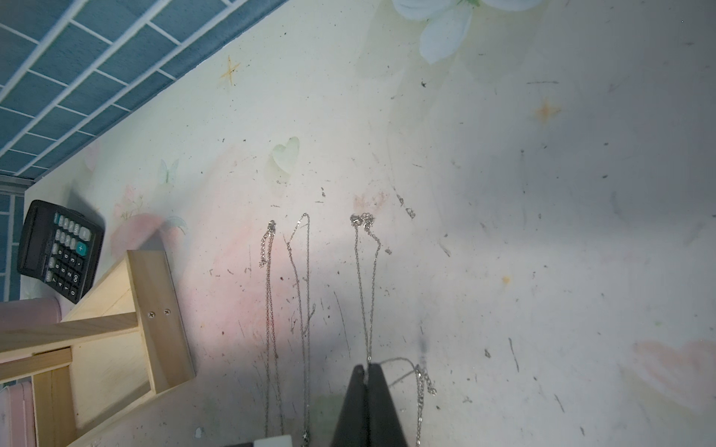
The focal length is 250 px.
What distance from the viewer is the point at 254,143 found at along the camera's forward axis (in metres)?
0.27

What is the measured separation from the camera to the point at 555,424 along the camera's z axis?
0.15m

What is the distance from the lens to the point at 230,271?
0.884 feet

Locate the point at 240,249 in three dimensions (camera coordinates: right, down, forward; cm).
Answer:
(-12.7, 1.7, 26.5)

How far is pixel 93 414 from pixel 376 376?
0.52m

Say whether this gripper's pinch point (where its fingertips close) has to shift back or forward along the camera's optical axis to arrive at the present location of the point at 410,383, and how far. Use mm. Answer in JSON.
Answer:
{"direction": "forward", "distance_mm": 89}

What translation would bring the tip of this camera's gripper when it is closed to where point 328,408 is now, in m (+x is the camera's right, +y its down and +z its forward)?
(-0.028, 0.088, 0.115)

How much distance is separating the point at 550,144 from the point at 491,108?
44mm

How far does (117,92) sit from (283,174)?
34.8 cm

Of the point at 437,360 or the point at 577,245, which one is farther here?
the point at 437,360

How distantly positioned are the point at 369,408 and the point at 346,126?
20.3cm

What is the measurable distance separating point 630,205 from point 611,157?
28 millimetres

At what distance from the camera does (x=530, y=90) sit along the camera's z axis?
16.6cm

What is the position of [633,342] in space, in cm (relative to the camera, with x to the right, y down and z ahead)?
(14.9, 5.6, 13.7)

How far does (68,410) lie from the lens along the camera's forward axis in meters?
0.38

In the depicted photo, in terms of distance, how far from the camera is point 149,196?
0.34m

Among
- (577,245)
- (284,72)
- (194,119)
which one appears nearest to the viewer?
(577,245)

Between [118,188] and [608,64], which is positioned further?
[118,188]

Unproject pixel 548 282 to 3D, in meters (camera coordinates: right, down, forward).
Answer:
(0.115, 0.029, 0.155)

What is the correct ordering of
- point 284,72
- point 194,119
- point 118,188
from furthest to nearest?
point 118,188
point 194,119
point 284,72

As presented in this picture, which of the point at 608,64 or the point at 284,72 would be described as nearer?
the point at 608,64

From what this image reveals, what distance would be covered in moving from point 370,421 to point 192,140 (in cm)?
36.1

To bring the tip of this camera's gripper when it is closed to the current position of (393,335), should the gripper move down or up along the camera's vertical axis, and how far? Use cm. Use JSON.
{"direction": "down", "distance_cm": 2.3}

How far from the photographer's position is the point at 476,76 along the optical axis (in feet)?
0.59

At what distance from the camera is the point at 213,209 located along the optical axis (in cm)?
28.8

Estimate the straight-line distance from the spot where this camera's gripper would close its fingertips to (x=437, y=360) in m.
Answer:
0.10

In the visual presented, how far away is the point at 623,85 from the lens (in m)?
0.15
